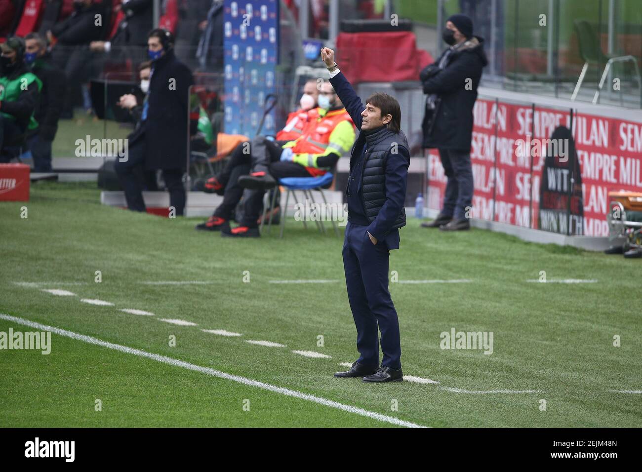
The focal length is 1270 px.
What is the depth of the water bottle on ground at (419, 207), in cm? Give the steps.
Edges: (420, 192), (418, 218)
Actual size: about 37.2 cm
Size in pixels = sqrt((420 - 418)^2 + (218 - 192)^2) = 26 px
Distance from the camera = focal length * actual size / size in pixels = 1270 * 37.2 / 26 = 1817.1 cm
